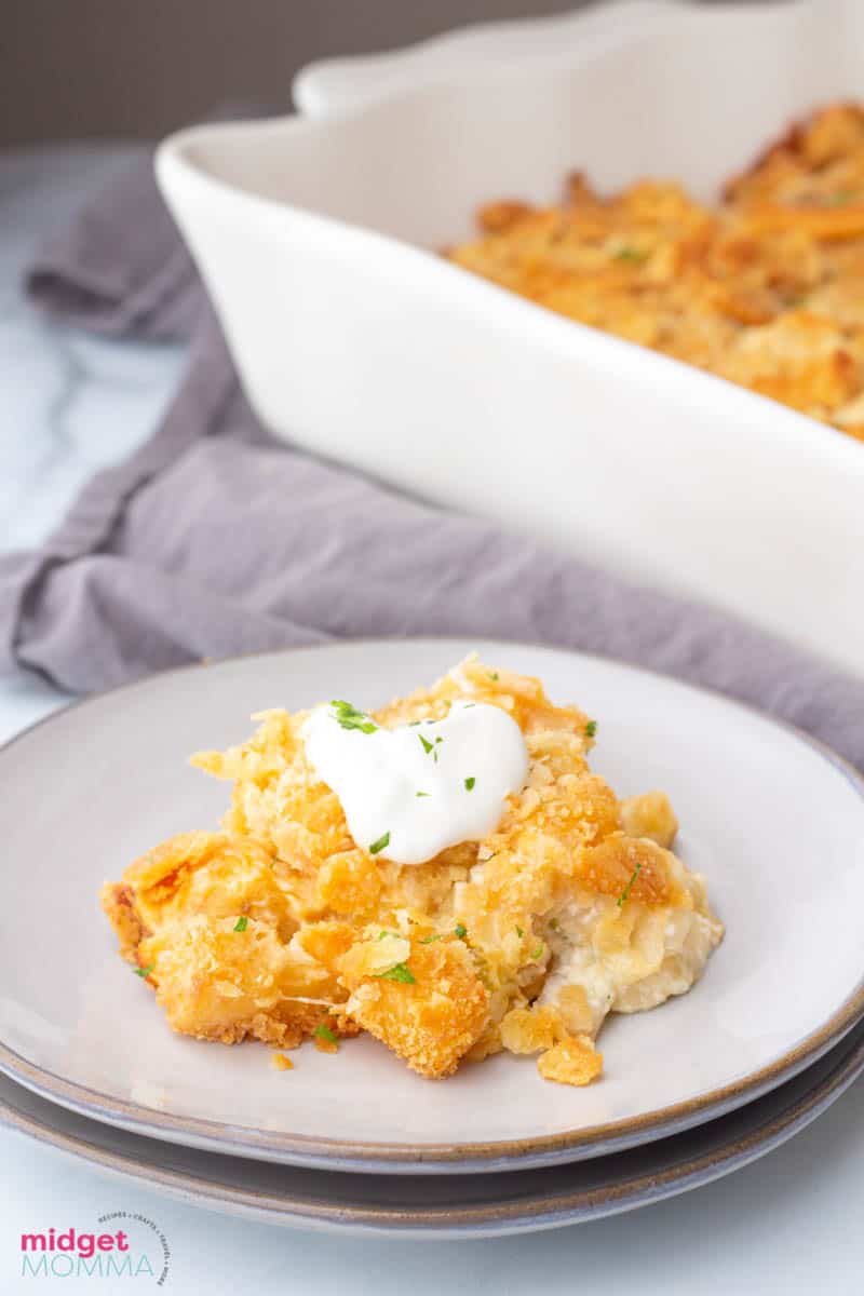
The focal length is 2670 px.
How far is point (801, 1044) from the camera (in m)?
0.500
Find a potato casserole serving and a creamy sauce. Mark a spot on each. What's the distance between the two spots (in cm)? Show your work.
Potato casserole serving: pixel (419, 886), depth ≈ 54.4 cm
Creamy sauce: pixel (417, 775), depth ≈ 54.4 cm
Gap across the image ≈ 2.2 cm
Depth gap = 54.4 - 54.4 = 0.0 cm
Distance = √(gap across the image² + depth gap²) = √(2.2² + 0.0²) = 2.2 cm
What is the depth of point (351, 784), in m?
0.546
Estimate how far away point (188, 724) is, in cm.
64.7
